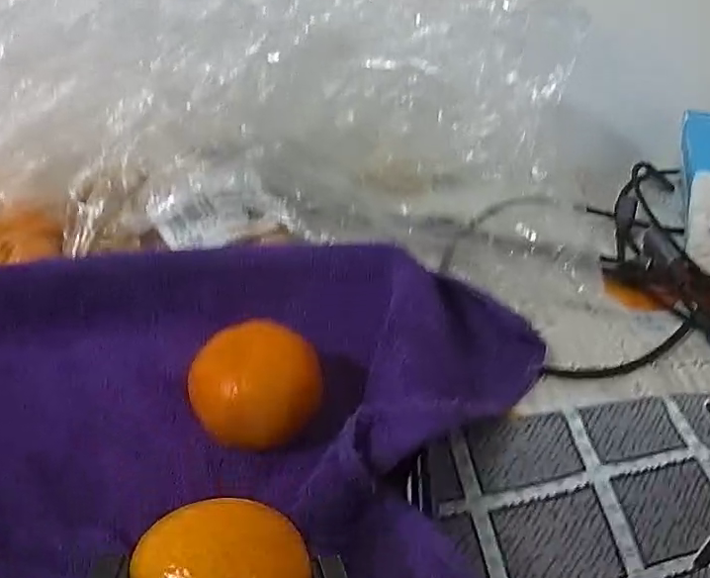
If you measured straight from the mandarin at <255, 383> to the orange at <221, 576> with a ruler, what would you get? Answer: approximately 3.5in
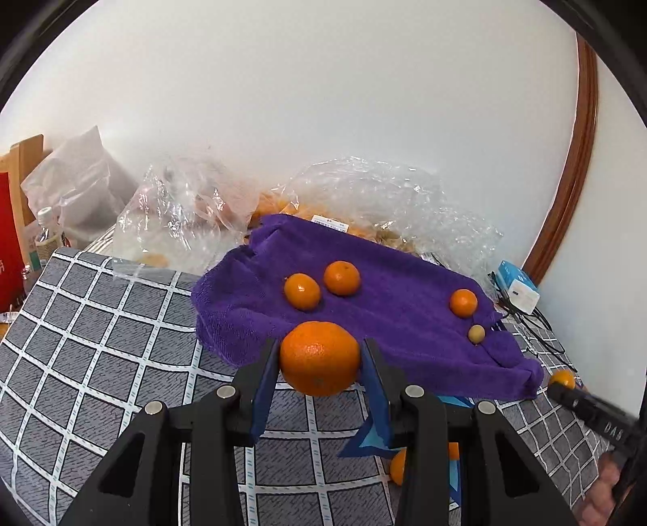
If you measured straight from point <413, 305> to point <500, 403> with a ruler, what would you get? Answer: approximately 6.6in
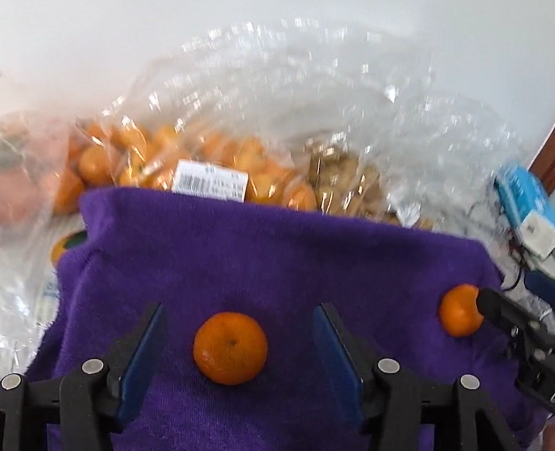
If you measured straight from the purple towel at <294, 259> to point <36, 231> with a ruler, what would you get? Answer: approximately 7.2in
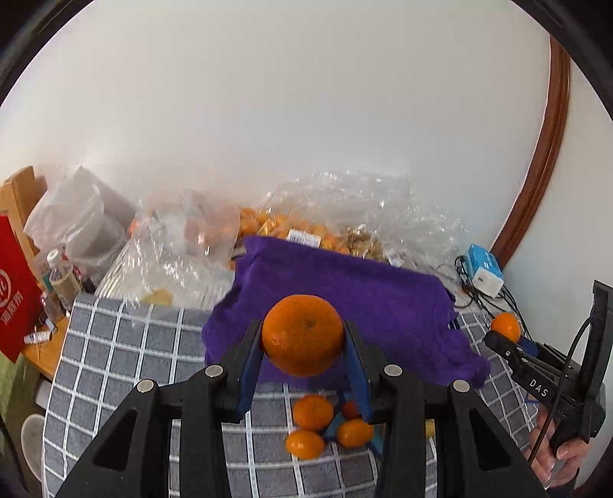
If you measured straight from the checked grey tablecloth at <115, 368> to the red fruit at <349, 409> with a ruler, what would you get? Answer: approximately 10.4in
